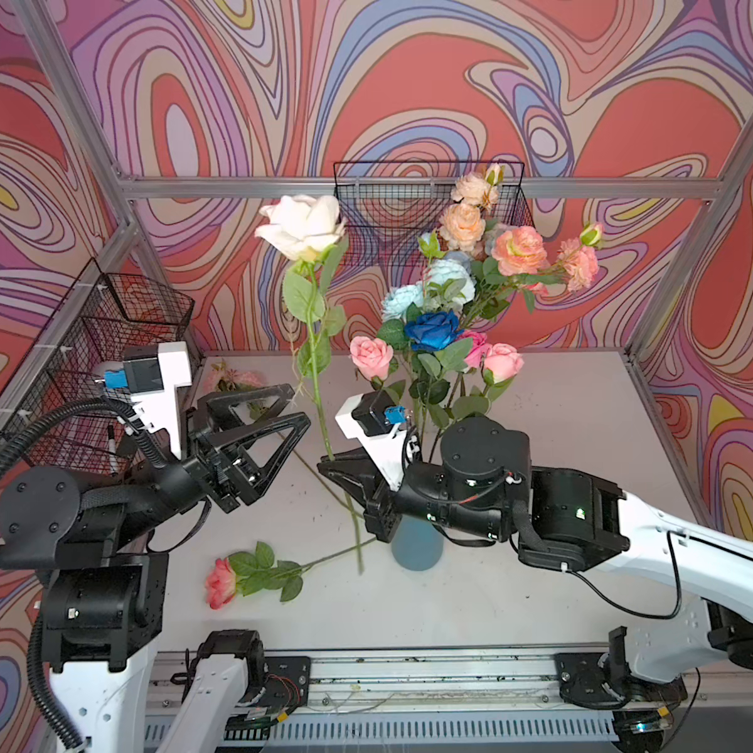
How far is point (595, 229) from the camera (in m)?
0.626
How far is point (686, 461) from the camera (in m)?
1.080
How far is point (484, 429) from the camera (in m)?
0.376
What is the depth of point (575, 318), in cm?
122.4
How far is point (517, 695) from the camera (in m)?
0.735
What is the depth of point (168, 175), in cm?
91.4
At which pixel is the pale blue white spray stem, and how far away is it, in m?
(445, 282), 0.636 m
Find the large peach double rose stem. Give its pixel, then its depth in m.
(520, 259), 0.671 m
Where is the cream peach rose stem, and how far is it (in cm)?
(462, 223), 72.3 cm
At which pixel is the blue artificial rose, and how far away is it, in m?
(439, 343), 0.588 m
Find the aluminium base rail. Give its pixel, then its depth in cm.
(363, 702), 73.3 cm
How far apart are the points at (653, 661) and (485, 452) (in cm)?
45.2
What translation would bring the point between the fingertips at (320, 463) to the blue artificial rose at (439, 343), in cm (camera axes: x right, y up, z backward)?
13.8, 14.1, -8.2
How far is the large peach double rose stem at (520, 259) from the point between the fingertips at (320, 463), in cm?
41.4
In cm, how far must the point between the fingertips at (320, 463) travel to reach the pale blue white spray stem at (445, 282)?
30.5
